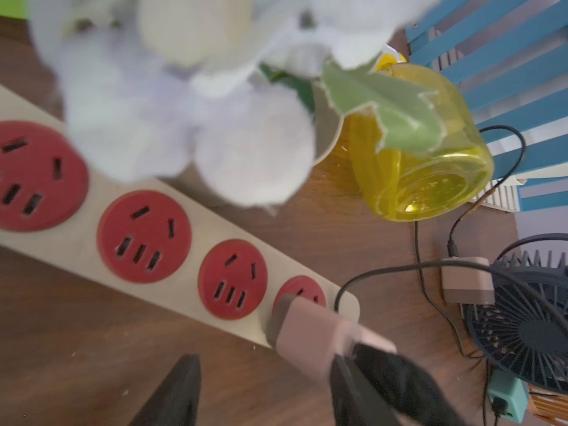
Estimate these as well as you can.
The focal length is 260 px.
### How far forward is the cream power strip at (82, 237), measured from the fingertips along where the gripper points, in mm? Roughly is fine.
30 mm or so.

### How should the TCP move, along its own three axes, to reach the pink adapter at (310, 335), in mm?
Measured from the fingertips in the tool frame, the pink adapter at (310, 335) lies 23 mm to the right, 21 mm down and 25 mm forward.

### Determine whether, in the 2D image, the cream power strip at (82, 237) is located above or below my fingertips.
In the 2D image, the cream power strip at (82, 237) is above the fingertips.

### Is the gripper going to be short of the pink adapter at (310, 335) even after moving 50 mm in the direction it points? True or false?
false

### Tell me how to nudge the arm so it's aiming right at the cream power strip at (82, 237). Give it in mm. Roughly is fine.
Shift it 75 mm to the left and 27 mm up.

